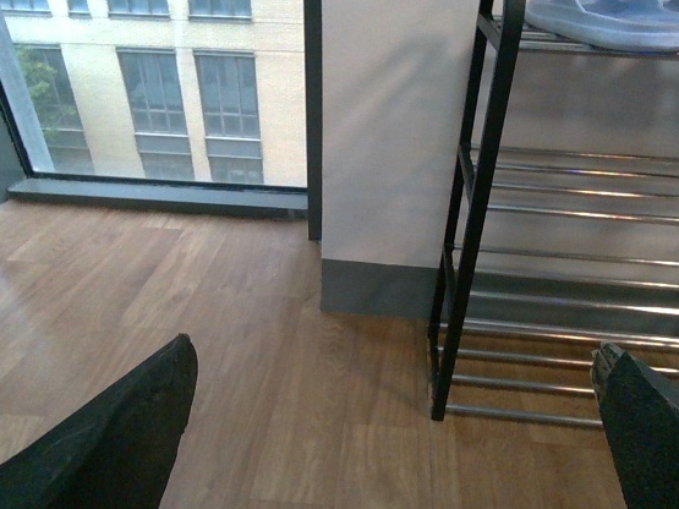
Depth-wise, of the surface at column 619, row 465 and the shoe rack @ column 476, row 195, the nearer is the surface at column 619, row 465.
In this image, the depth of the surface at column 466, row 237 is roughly 50 centimetres.
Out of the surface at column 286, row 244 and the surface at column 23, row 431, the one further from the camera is the surface at column 286, row 244.
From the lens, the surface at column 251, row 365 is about 78 centimetres away.
